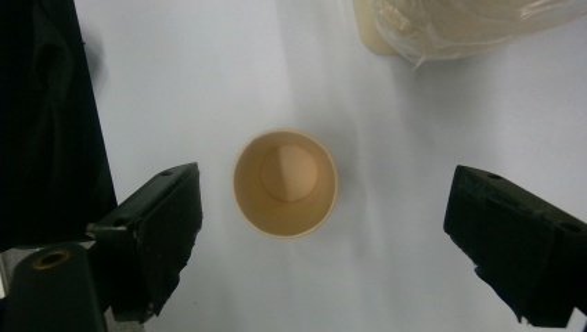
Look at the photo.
Can you estimate how far the tub at (456, 26) is from the cup at (285, 181)?
A: 31.3 centimeters B: 55.3 centimeters C: 97.8 centimeters D: 17.7 centimeters
D
Please tell me whether the cup at (285, 181) or the tub at (456, 26) is farther from the camera.
A: the tub B: the cup
B
How far is the surface at (206, 143) from where the picture was taken?
A: 14.6 centimeters B: 28.5 centimeters C: 55.6 centimeters
B
The surface at (439, 25) from the surface at (312, 285), distance?
A: 24.0 centimeters B: 5.1 centimeters C: 14.3 centimeters D: 8.5 centimeters
A
Would you say the surface at (494, 100) lies more than 64 centimeters from where the camera is?
A: Yes B: No
B
When you look at this picture and think about how far things are from the camera, which would you say is nearer, the surface at (58, 18) or the surface at (439, 25)?
A: the surface at (58, 18) B: the surface at (439, 25)
B
How far does the camera sit from the surface at (213, 220)?
A: 46.1 centimeters B: 18.3 centimeters C: 29.1 centimeters
C
Length of the straight line joining the surface at (206, 143) and the surface at (524, 68)?
A: 18.1 centimeters B: 29.6 centimeters
B
